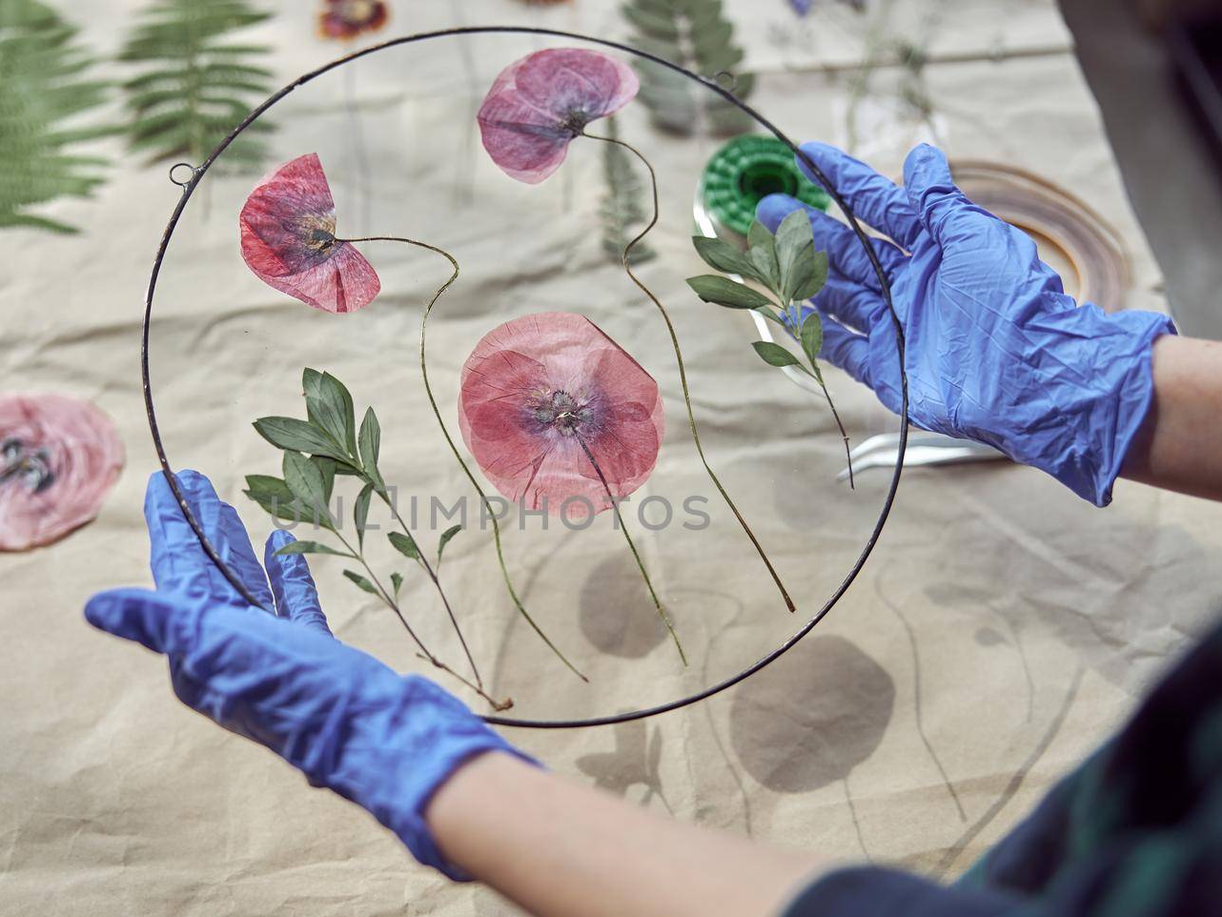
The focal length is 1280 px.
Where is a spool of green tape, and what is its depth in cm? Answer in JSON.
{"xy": [753, 180], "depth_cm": 61.9}
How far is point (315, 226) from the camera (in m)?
0.544
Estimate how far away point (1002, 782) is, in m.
0.550
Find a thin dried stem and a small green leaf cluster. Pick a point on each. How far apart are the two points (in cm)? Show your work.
Thin dried stem: pixel (680, 360), depth: about 58.9 cm
Small green leaf cluster: pixel (777, 295), depth: about 54.3 cm
Offset across the image: about 4.1 cm
Depth offset = 58.9 - 54.3 = 4.6 cm
Straight-line distance = sqrt(offset across the image^2 + depth offset^2) = sqrt(4.1^2 + 4.6^2) = 6.2 cm
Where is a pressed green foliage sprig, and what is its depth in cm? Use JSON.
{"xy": [315, 496], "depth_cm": 51.4}
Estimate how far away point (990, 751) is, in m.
0.556
